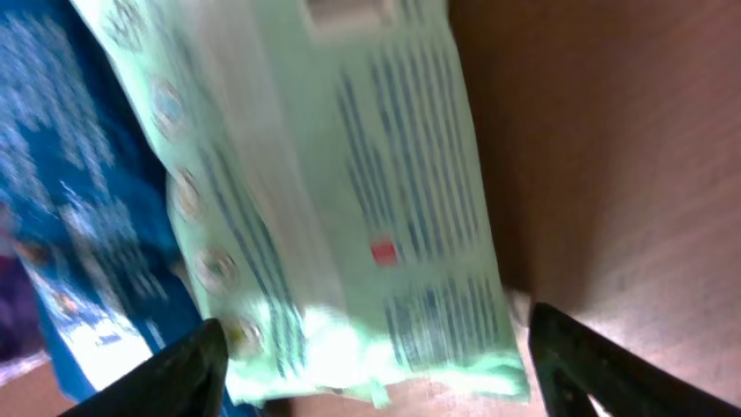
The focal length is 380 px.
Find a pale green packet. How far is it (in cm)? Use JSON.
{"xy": [296, 94], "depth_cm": 7.1}
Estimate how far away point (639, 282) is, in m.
0.091
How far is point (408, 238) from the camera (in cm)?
7.8
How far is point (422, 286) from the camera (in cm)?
8.1
